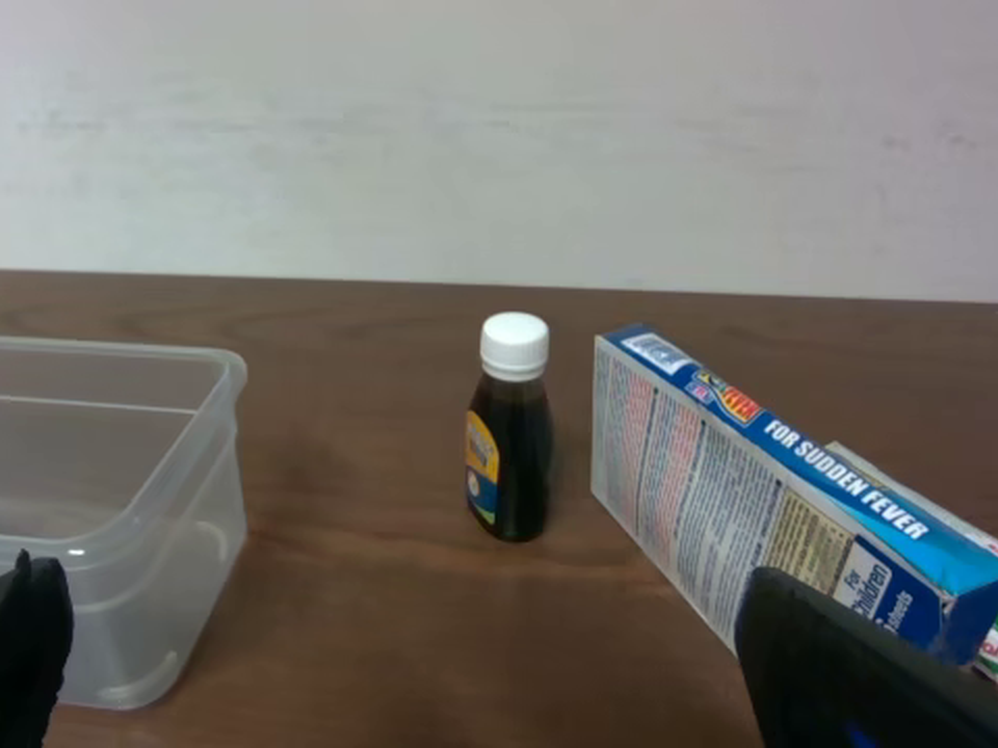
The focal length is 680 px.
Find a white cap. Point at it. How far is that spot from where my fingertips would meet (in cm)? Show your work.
Where the fingertips would meet: at (402, 618), depth ≈ 9.5 cm
White cap: at (514, 348), depth ≈ 29.0 cm
Forward = object depth - fingertip depth = 29.0 - 9.5 = 19.5 cm
Right of the fingertips ≈ 4.8 cm
Down from the fingertips ≈ -4.5 cm
Total distance = √(forward² + right² + down²) = √(19.5² + 4.8² + (-4.5)²) = 20.6 cm
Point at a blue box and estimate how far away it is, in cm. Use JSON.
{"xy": [766, 510], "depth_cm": 23.6}
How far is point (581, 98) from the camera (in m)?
0.531
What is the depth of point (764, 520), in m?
0.238
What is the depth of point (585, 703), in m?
0.262
